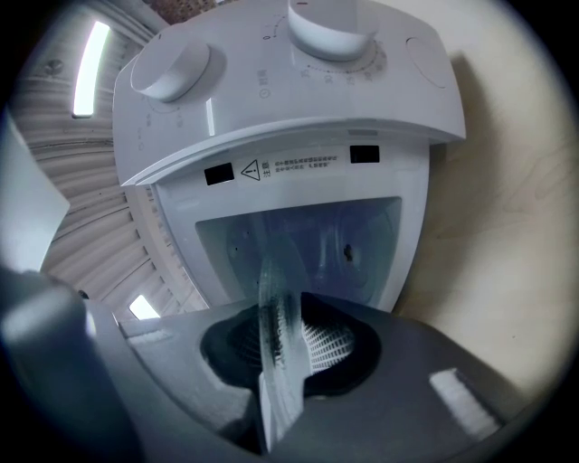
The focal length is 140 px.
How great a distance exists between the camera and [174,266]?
1361mm

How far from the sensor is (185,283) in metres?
1.514

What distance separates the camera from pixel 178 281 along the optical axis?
4.531 ft

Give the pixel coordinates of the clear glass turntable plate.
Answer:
[276, 329]
